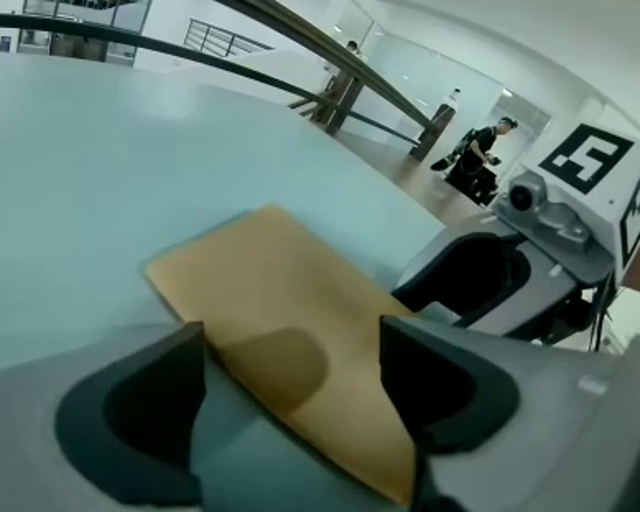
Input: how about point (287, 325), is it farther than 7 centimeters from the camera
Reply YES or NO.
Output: YES
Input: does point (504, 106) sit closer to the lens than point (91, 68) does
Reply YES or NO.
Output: NO
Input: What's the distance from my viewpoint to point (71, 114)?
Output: 15.7 centimeters
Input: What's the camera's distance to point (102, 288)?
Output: 10.0 centimeters
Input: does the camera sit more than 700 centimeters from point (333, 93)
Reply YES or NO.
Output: NO
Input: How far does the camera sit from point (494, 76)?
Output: 304.6 centimeters
